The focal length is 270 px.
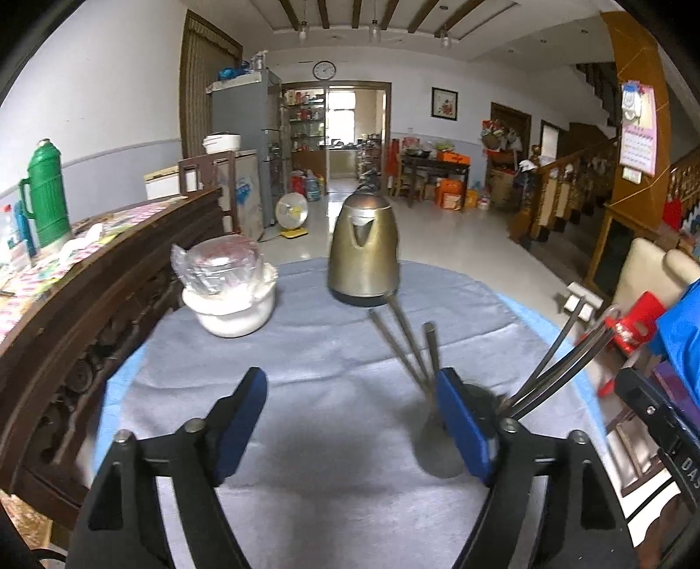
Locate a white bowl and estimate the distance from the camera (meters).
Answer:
(232,307), 0.398 meters

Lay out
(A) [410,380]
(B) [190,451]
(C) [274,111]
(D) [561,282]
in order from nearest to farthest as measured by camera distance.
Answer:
(B) [190,451] → (A) [410,380] → (D) [561,282] → (C) [274,111]

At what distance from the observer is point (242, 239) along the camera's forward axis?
1.483 feet

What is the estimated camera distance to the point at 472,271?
2.030 m

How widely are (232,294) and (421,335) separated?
1.094 feet

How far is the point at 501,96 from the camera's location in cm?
314.1

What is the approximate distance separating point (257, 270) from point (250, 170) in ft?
6.857

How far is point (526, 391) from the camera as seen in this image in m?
0.194

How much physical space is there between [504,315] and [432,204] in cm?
391.9

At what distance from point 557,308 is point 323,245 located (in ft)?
6.692

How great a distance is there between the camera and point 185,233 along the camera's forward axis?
609mm

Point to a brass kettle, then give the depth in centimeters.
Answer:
(364, 250), 48.8 centimeters

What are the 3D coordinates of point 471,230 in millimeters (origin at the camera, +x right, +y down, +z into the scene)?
(1502, -861, 2973)

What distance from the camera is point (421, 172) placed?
12.699 feet

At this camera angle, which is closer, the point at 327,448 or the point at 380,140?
the point at 327,448

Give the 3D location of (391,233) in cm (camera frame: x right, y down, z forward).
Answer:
(8.2, -12.9, 50.3)

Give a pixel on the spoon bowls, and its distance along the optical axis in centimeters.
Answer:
[438, 447], 22.7 centimeters

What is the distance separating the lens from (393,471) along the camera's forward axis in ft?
0.871

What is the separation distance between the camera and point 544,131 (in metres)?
3.402

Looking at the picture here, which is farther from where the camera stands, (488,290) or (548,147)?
(548,147)
